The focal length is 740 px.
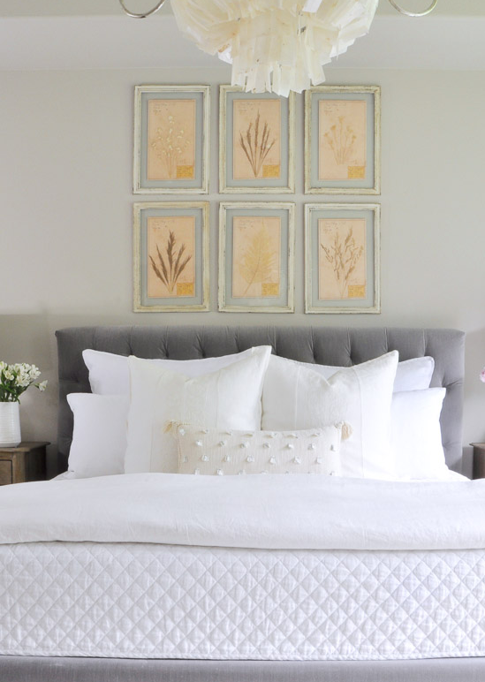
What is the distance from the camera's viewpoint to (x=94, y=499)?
1791mm

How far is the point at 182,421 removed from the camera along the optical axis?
2.60 metres

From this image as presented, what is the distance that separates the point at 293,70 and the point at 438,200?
2057 mm

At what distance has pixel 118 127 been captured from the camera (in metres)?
3.67

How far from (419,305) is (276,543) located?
2199 millimetres

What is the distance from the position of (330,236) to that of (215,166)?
66cm

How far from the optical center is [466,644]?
161 cm

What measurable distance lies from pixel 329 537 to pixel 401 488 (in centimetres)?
45

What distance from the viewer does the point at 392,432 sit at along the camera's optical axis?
2.94m

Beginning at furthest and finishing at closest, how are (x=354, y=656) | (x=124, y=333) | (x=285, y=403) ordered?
(x=124, y=333) → (x=285, y=403) → (x=354, y=656)

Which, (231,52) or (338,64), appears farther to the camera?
(338,64)

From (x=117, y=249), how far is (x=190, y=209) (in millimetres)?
404

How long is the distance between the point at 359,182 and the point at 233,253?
0.71 metres

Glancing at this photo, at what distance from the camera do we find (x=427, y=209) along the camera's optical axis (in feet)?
11.9

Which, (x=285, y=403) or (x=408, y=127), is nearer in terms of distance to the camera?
(x=285, y=403)

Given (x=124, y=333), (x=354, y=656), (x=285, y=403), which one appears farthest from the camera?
(x=124, y=333)

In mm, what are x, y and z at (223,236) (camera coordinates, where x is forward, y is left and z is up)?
(3622, 94, 508)

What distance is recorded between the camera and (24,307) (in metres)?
3.62

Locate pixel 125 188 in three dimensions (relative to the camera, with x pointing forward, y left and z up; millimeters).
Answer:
(3662, 575, 744)

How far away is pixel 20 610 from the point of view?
1.64 metres

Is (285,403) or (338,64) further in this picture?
(338,64)

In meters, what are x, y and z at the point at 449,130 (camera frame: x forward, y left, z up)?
(3.64, -1.01, 1.03)

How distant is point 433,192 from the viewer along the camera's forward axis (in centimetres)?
362
